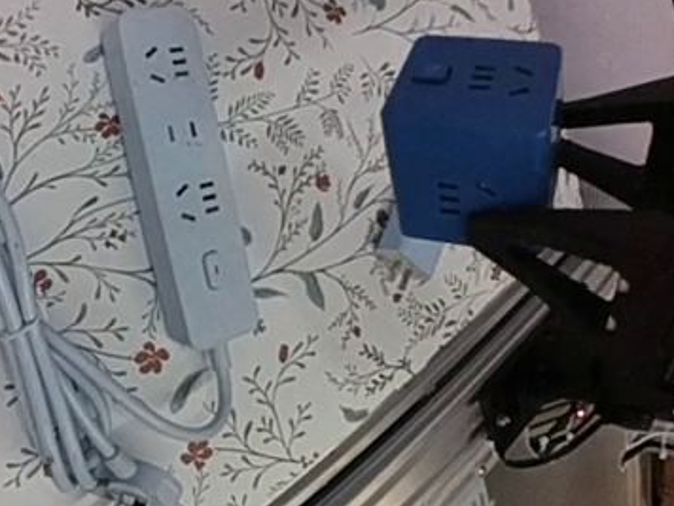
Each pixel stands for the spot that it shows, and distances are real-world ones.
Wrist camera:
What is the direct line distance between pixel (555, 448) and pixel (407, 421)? 228 millimeters
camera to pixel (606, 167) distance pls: 265 millimeters
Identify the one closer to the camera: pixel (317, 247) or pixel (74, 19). pixel (74, 19)
